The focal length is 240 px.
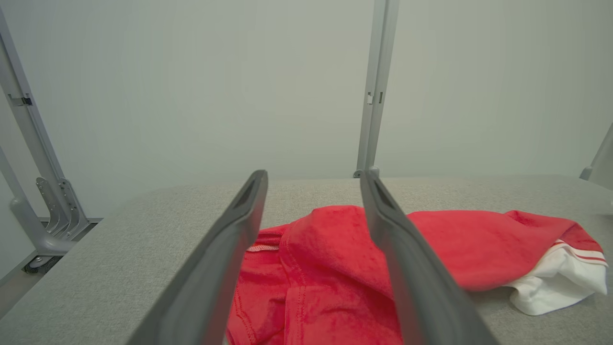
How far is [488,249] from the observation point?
0.796 feet

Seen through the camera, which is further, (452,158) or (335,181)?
(452,158)

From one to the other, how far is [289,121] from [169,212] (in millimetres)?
439

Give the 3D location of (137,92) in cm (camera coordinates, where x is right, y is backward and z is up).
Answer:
(-47.3, -64.2, 20.2)

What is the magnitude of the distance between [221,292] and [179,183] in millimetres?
811

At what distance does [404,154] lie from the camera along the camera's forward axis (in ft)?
2.69

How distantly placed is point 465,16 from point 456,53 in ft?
0.33

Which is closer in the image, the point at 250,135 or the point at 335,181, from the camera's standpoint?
the point at 335,181

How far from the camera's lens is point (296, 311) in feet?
0.69

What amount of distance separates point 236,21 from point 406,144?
2.100 ft

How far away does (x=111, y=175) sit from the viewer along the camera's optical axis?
734mm

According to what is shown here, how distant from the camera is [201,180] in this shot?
0.78 meters

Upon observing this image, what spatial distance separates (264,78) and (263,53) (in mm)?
65

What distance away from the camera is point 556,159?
2.904 feet

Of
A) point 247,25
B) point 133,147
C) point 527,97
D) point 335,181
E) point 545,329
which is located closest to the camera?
point 545,329

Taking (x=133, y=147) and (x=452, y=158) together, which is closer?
(x=133, y=147)

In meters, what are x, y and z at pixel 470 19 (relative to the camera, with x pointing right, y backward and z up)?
(0.469, -0.656, 0.419)

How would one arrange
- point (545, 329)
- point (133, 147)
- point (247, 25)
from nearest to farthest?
point (545, 329) → point (247, 25) → point (133, 147)

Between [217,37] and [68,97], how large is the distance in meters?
0.46

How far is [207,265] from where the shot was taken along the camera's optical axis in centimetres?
6.4

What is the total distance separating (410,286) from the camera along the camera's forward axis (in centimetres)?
6.2

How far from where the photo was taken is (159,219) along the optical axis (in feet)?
1.19

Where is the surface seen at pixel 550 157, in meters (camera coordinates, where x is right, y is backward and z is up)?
(0.945, -0.880, 0.028)
